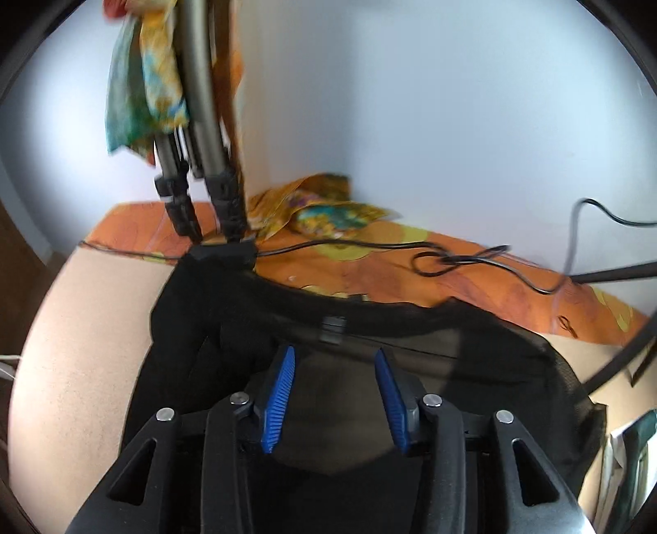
If you stretched a string from the orange patterned sheet at (472, 284) straight to the shorts at (370, 341), how long would it be?
Answer: 10.8cm.
How far is the orange patterned sheet at (472, 284) from me, looking through this camera?
Answer: 19.4cm.
Quick one: depth of the shorts at (370, 341)?
Answer: 15.8cm.
Point (492, 230) and point (412, 348): which one is nearer to the camera?
Answer: Point (412, 348).
